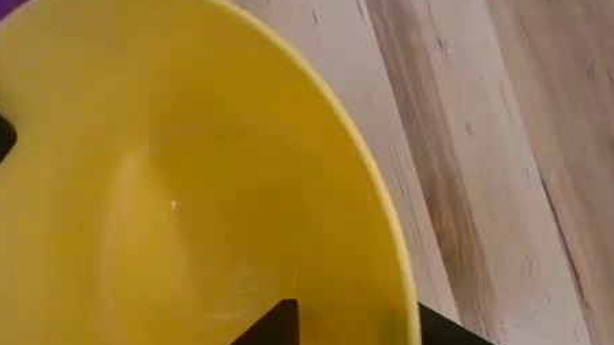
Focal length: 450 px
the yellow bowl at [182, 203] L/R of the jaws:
left
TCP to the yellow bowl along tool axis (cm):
2.9
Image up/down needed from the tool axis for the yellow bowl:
up
